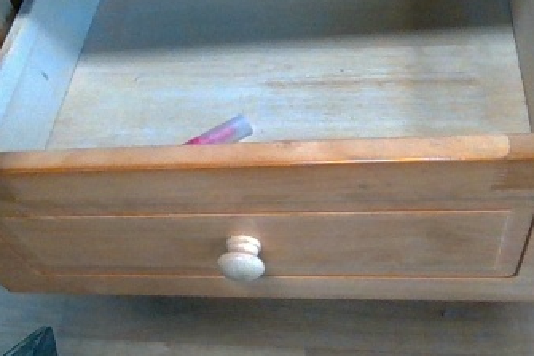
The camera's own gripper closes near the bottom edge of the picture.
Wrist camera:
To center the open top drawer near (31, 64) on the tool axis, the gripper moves 16 cm to the left and 7 cm down.
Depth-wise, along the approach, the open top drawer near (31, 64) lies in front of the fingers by 35 cm.
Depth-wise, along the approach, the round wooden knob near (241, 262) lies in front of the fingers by 20 cm.
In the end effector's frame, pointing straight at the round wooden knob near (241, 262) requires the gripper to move down.
